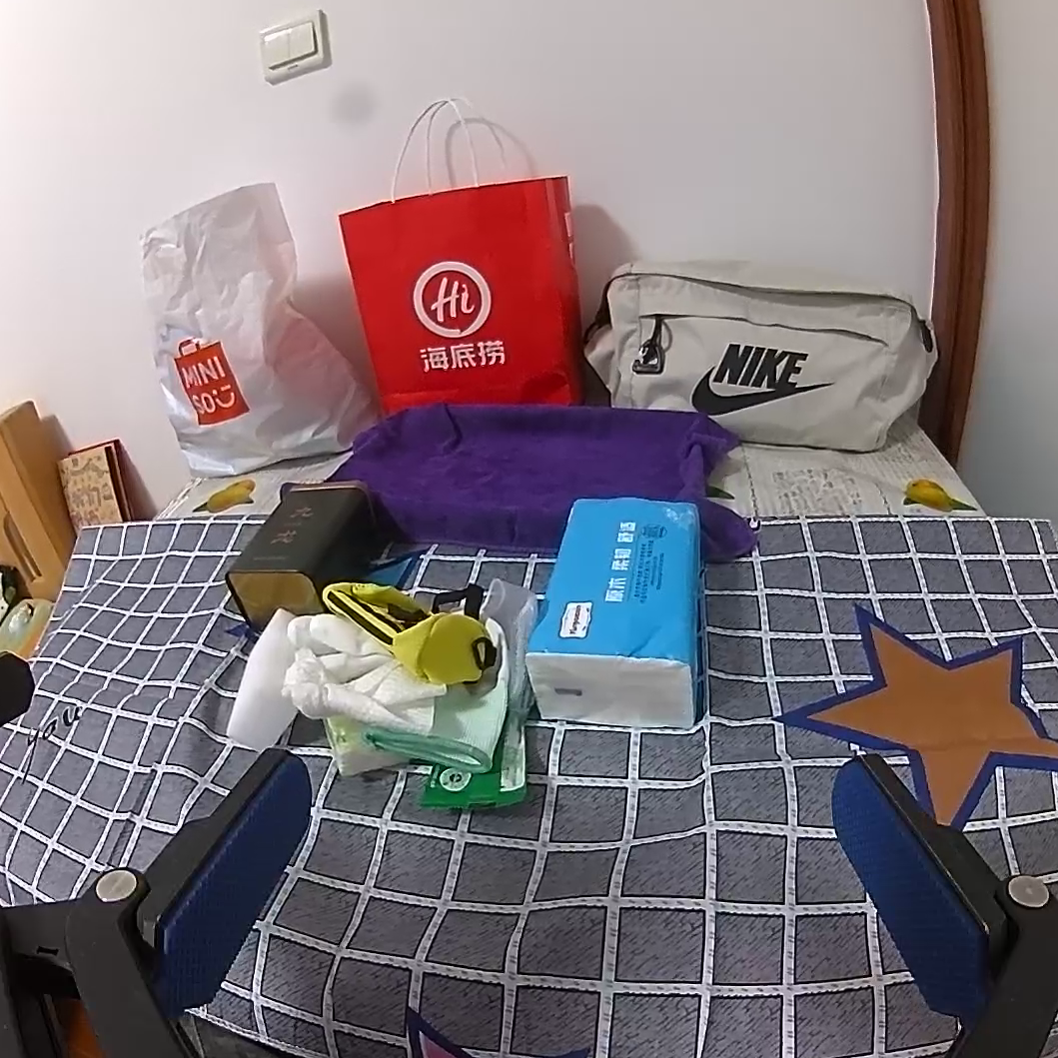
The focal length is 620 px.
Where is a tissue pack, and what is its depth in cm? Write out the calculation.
Position in the image: (611, 654)
Edges: (544, 612), (698, 613)
Span in the image = sqrt((698 - 544)^2 + (613 - 612)^2) = 154 px
True span ≈ 8.4 cm
Depth = focal length * true span / span in the image = 620 * 8.4 / 154 = 33.8 cm
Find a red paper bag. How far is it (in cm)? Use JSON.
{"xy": [462, 275], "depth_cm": 56.8}
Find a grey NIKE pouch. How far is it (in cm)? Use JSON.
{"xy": [784, 357], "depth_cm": 55.5}
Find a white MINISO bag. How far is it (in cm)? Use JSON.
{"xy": [257, 388], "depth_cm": 57.2}
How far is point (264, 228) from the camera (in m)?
0.501
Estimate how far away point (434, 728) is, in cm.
30.6
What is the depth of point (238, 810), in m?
0.082
